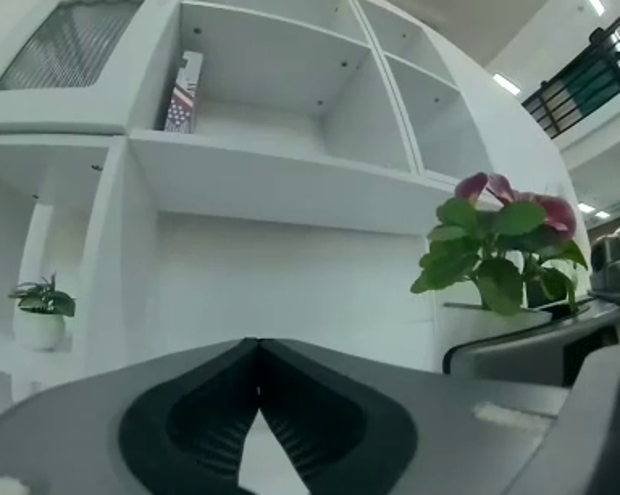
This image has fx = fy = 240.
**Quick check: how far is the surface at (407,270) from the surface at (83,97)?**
Best guess: 0.737 meters.

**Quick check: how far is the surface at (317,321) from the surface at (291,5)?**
Best guess: 0.853 meters.

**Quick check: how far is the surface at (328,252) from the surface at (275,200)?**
Best guess: 0.223 meters.

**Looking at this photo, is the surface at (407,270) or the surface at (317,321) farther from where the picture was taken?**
The surface at (407,270) is more distant.

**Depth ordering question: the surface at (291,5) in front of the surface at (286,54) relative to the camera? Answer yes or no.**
No

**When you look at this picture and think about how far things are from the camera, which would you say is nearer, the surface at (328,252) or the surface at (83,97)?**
The surface at (83,97).

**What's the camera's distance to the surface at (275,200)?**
It's about 0.401 meters away.

